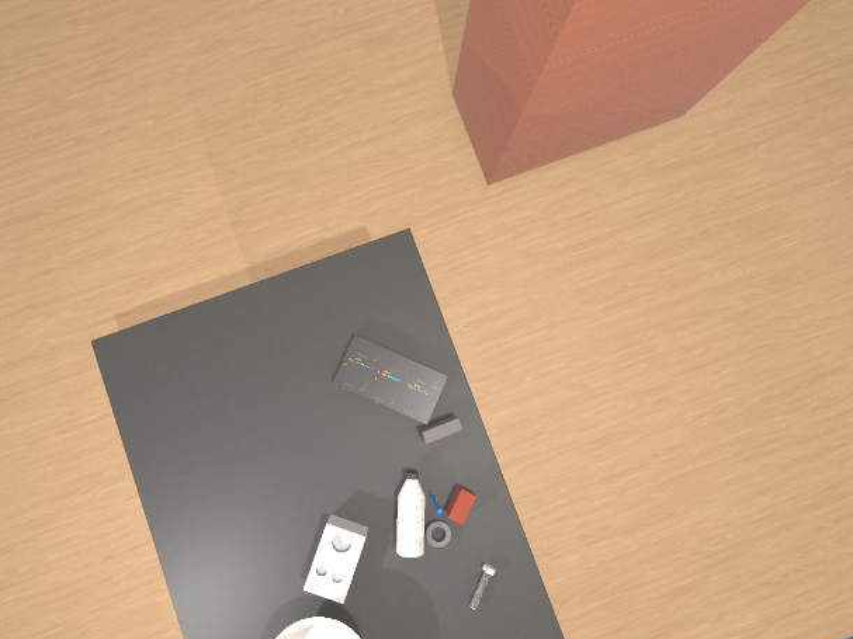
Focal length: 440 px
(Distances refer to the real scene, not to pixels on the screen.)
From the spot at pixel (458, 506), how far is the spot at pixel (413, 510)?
10 cm

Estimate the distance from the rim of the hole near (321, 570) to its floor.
1 cm

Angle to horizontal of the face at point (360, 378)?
0 deg

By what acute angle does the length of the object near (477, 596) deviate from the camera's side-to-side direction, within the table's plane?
66 deg

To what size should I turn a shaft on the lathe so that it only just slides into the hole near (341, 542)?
4 cm

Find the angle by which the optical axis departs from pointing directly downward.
8 deg

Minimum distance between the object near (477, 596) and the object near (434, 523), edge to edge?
9 cm

